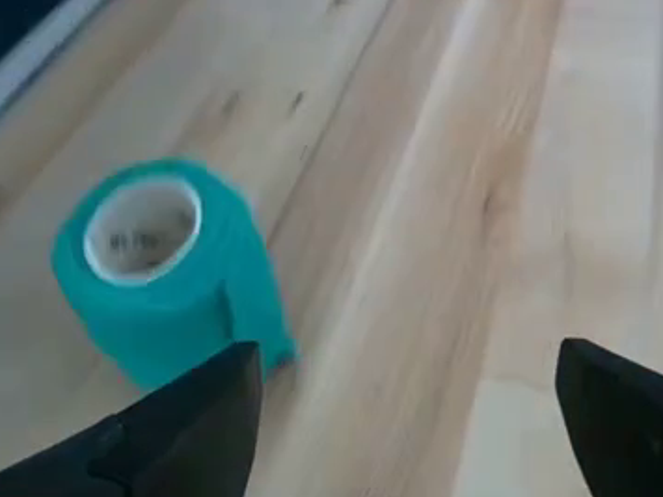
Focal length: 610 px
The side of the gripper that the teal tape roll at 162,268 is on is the left.
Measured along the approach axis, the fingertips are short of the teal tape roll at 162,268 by 1.2 in.
